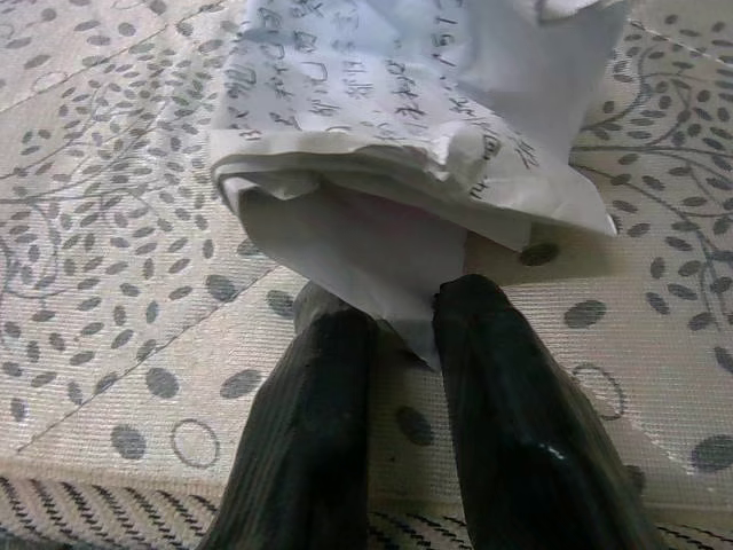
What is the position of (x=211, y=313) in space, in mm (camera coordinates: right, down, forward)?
(-35, 9, 107)

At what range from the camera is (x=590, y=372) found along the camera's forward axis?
92 millimetres

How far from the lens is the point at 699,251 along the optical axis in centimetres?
10.4

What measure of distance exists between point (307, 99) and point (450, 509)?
8.1 cm

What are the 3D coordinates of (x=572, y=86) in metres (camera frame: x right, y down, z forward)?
(0.053, -0.047, 0.117)

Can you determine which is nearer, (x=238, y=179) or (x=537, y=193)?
(x=238, y=179)

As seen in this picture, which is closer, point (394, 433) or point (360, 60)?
point (394, 433)

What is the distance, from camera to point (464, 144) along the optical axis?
0.09 metres

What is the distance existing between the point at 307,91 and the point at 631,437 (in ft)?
0.30

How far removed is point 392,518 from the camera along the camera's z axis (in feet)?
0.26

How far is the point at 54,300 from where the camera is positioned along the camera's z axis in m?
0.11

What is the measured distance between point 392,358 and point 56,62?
6.14 inches

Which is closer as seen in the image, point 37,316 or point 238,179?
point 238,179

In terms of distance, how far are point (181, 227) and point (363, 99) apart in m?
0.06

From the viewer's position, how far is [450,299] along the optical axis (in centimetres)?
9.4

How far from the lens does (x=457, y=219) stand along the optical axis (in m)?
0.10

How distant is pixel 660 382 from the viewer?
0.298ft
